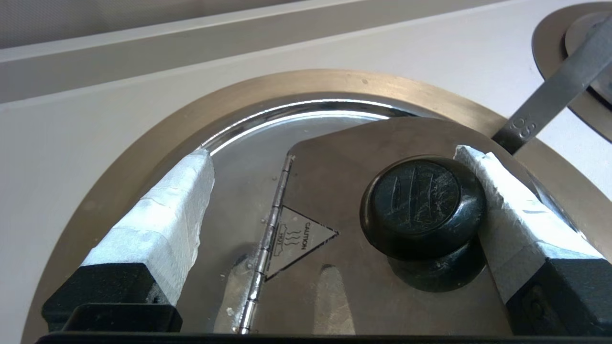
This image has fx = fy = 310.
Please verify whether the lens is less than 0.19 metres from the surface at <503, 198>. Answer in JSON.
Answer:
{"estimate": true}
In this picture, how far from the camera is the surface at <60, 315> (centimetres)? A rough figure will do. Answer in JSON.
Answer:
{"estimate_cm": 6}
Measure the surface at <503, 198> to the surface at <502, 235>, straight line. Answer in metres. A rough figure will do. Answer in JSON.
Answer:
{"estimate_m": 0.01}
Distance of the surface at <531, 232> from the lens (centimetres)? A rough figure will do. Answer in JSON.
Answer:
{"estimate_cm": 8}
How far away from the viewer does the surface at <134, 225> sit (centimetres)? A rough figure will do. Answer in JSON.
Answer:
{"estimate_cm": 9}
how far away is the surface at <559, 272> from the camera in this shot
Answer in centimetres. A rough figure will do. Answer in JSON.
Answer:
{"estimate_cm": 7}
